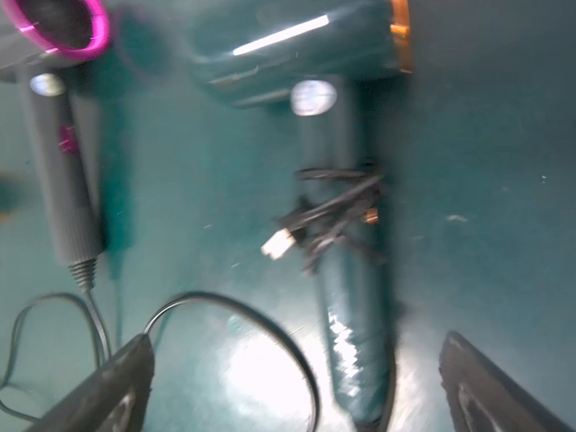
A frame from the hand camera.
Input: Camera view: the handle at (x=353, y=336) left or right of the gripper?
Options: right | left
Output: right
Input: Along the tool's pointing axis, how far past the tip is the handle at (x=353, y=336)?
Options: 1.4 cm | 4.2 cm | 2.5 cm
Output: 4.2 cm
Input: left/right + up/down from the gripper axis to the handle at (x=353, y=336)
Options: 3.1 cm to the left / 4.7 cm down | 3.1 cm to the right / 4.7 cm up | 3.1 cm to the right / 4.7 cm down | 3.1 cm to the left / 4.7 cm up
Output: 3.1 cm to the right / 4.7 cm down
